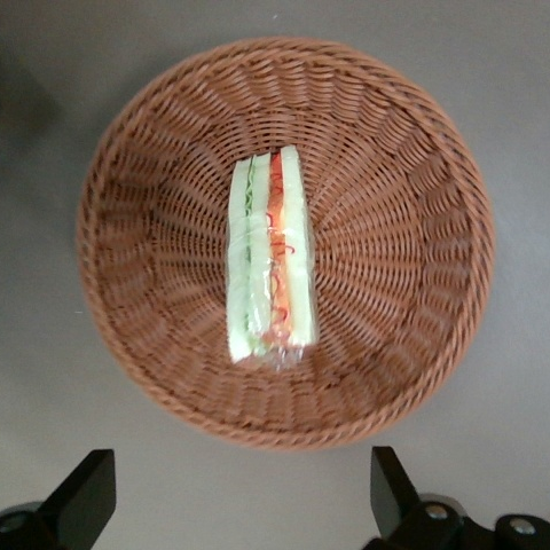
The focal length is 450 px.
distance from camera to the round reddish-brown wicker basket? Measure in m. From the look of it, the round reddish-brown wicker basket is 0.34 m from the camera.
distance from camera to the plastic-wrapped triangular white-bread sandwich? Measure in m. From the look of it, the plastic-wrapped triangular white-bread sandwich is 0.27 m from the camera.
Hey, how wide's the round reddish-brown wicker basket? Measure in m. The round reddish-brown wicker basket measures 0.29 m across.
